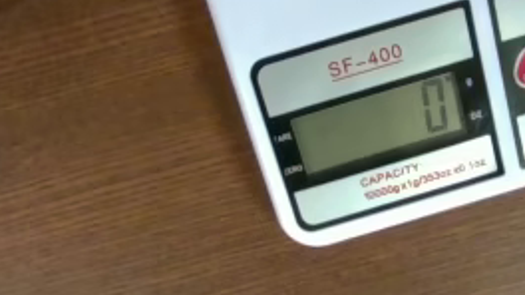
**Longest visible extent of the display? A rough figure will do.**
I'd guess 5 cm.

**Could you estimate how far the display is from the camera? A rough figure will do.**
Its depth is about 20 cm.

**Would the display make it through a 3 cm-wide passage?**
yes

